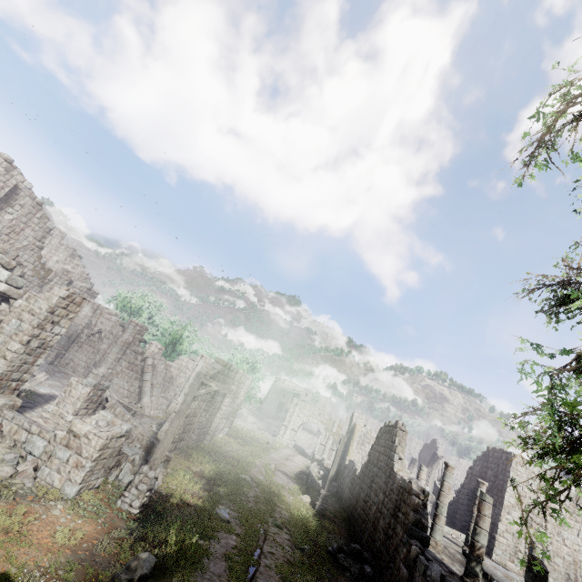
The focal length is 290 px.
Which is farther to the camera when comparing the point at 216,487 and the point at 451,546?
the point at 451,546

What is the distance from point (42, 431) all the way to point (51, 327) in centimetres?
381

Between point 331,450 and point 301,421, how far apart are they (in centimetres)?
525

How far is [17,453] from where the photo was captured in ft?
30.0

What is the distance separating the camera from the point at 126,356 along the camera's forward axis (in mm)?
24844

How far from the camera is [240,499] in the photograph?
14.4 m

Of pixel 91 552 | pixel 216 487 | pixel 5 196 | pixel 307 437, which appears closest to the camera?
pixel 91 552

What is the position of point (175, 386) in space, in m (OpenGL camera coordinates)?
(-11.40, -9.43, -28.61)

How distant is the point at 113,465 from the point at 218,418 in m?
12.1

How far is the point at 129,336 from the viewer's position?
82.7 ft

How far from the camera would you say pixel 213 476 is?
612 inches

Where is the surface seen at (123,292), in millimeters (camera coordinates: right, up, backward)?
(-22720, -185, -39406)

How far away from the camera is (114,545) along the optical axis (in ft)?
25.3

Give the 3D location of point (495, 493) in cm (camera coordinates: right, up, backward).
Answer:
(1479, -1466, -2108)

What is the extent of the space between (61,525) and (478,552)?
14.7 m

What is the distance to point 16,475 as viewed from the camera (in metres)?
8.66

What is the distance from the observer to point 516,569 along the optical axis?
1895cm

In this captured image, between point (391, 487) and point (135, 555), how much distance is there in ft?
38.7

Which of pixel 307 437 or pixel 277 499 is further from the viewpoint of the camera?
pixel 307 437

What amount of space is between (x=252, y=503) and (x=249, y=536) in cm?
354

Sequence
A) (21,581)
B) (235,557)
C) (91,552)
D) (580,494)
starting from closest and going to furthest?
1. (580,494)
2. (21,581)
3. (91,552)
4. (235,557)

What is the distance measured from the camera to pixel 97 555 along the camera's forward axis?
728cm

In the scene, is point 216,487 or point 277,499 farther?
point 277,499
